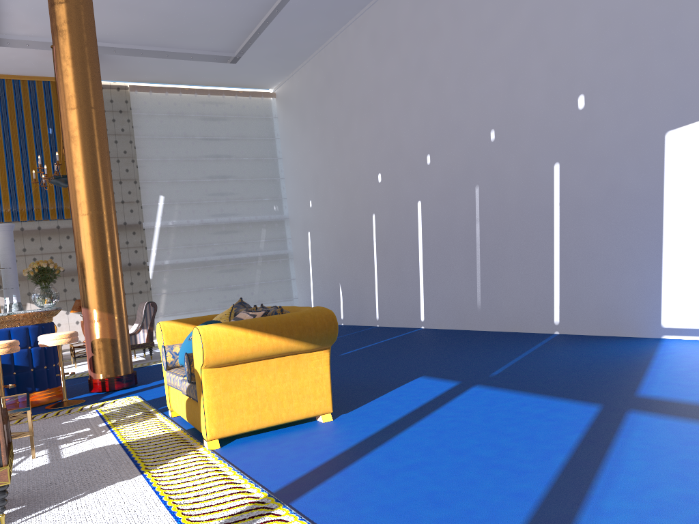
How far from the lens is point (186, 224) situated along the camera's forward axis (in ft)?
45.2

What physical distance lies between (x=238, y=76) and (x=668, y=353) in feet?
37.0

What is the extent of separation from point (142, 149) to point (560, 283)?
32.1 feet

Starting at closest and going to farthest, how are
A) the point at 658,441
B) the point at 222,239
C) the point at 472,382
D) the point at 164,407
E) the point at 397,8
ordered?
the point at 658,441 → the point at 472,382 → the point at 164,407 → the point at 397,8 → the point at 222,239

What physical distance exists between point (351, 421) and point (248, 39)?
32.8 feet

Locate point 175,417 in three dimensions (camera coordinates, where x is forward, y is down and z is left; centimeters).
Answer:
(525, 129, 163)

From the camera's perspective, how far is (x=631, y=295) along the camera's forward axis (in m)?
6.78

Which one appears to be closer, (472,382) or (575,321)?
(472,382)

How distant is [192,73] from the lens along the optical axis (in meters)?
13.3

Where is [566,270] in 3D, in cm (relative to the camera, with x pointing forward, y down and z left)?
(755, 3, -254)

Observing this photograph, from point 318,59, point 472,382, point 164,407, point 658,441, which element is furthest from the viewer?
point 318,59

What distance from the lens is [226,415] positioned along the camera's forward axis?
4.09 meters

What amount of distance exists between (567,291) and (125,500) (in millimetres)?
5873

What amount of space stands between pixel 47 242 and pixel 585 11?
35.9 feet

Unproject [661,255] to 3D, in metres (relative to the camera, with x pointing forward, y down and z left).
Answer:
(6.41, -0.14, -3.16)

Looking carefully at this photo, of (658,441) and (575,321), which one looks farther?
(575,321)

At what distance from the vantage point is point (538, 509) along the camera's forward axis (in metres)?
2.52

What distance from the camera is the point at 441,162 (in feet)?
31.2

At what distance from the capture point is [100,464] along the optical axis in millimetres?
3963

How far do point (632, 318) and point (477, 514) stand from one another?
16.3 feet

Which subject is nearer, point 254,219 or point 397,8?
point 397,8

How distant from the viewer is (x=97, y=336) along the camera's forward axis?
7.11 m

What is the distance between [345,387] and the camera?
5716 mm
